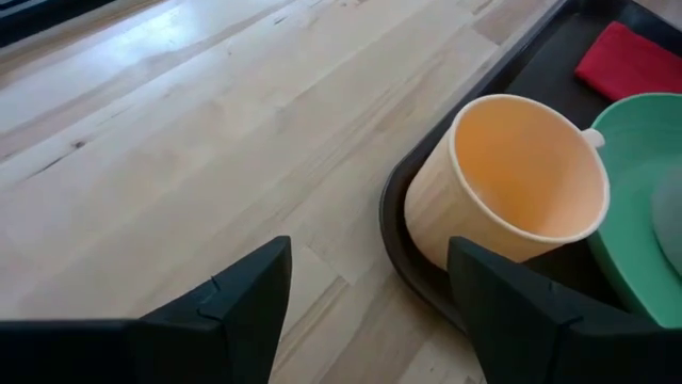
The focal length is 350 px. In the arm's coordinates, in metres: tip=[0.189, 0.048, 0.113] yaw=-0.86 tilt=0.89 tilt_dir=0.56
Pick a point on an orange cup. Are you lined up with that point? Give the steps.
Orange cup: pixel (512, 182)
Where the gripper would land if it went straight down: (325, 322)
Offset right in the image ≈ 0.118 m
Offset up in the image ≈ 0.085 m
Image right, in the arm's axes = (cos(yaw), sin(yaw)) = (cos(-0.86), sin(-0.86)) = (0.652, -0.758)
Image up, in the arm's axes = (-sin(yaw), cos(yaw)) = (0.758, 0.652)
Move = offset right * image right + offset up * image up = 0.118 * (0.652, -0.758) + 0.085 * (0.758, 0.652) = (0.141, -0.034) m
New position = tip + move = (0.189, 0.048) + (0.141, -0.034) = (0.330, 0.014) m
Length of the move = sqrt(0.141^2 + (-0.034)^2) = 0.145 m
Lined up (within 0.02 m)? 0.145 >= 0.02, so no
